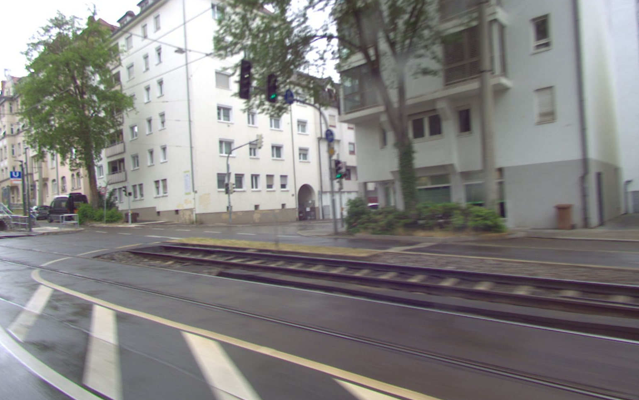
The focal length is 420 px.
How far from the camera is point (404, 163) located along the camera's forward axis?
16231mm

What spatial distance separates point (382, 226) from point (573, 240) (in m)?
6.14

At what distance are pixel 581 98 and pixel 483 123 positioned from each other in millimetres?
3518

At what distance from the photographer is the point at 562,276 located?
7658 millimetres

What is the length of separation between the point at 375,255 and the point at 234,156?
85.1 feet

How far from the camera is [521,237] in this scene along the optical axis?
14.0 meters

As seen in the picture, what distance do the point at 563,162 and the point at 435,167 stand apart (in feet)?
16.6

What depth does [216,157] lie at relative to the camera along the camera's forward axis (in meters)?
33.1

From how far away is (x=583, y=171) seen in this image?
1560 cm

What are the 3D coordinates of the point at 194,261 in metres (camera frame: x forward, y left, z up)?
(10.82, 3.30, -1.58)

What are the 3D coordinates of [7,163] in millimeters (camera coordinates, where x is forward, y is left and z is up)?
(63690, 49354, 5508)

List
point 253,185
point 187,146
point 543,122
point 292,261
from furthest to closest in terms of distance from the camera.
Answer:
point 253,185, point 187,146, point 543,122, point 292,261

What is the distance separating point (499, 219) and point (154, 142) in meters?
30.2

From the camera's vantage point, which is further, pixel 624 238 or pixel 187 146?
pixel 187 146

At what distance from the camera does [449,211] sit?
15092mm

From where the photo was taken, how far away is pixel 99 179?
4348 cm

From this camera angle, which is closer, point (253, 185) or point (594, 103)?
point (594, 103)

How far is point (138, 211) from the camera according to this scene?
3788 centimetres

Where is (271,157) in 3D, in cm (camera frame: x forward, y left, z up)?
(3781, 445, 379)

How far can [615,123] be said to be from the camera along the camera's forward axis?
2279 cm

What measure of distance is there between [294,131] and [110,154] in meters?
18.9

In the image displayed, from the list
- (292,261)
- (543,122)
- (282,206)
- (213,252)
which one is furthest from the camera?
(282,206)

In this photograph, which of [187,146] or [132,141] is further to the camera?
[132,141]
